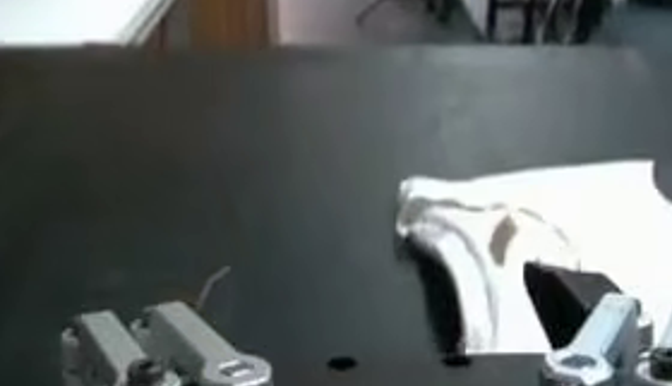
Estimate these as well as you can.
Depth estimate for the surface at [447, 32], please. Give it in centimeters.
It's about 342.3 cm away.

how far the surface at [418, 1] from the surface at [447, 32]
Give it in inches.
I get 20.0 in.

